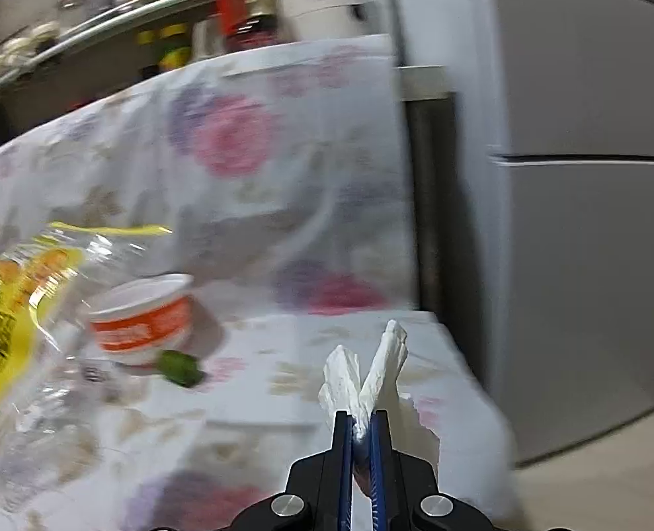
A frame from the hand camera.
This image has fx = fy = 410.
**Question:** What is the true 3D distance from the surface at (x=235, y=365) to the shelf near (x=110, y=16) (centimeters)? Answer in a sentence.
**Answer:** I get 85.8 cm.

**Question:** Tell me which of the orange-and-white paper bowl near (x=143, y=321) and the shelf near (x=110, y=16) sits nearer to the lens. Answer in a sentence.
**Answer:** The orange-and-white paper bowl is nearer.

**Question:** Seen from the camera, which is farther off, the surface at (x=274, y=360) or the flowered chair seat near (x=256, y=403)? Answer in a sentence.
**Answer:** That would be the surface at (x=274, y=360).

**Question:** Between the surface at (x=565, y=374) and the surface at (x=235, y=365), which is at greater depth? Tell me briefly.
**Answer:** The surface at (x=565, y=374), by depth.

